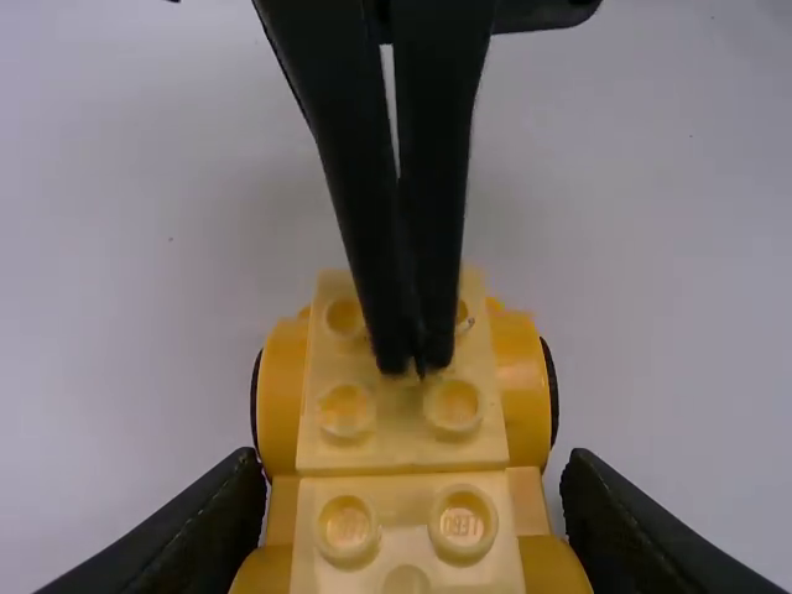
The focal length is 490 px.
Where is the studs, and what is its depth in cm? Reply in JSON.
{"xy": [454, 404], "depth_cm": 7.8}
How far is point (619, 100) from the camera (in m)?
0.20
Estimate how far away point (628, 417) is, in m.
0.12
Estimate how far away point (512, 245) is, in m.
0.15
